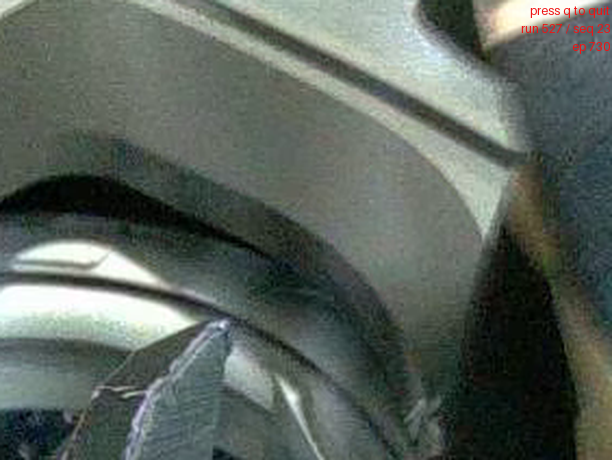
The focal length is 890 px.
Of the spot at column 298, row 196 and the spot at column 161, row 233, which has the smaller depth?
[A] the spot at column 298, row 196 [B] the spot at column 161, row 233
[A]
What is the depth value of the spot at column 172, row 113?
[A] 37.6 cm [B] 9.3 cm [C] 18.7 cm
[A]
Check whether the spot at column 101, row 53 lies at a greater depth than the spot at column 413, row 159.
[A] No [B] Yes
[B]
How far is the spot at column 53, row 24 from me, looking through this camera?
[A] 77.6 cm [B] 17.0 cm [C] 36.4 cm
[C]
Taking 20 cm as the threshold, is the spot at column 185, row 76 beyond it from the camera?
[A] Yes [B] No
[A]
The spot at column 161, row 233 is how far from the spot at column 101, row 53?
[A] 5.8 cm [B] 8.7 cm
[B]
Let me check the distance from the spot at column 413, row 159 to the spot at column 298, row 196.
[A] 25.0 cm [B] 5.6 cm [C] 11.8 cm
[B]
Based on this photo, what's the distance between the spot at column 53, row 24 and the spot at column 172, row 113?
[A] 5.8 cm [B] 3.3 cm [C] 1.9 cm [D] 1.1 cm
[A]
